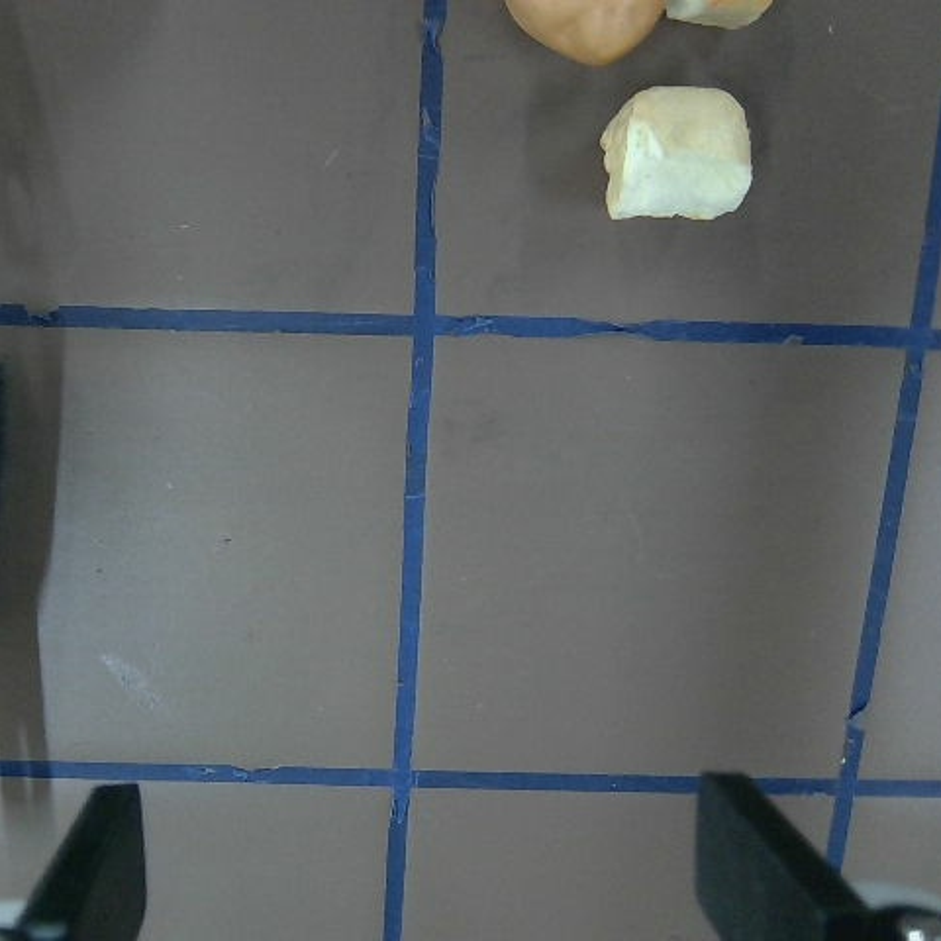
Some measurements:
how far to strafe and how far to raise or lower to aim at the pale yellow chunk @ (679, 142)
I'd say 0.126 m right and 0.169 m up.
By how much should the gripper move forward to bring its tips level with the pale yellow chunk @ (679, 142)?
0.237 m ahead.
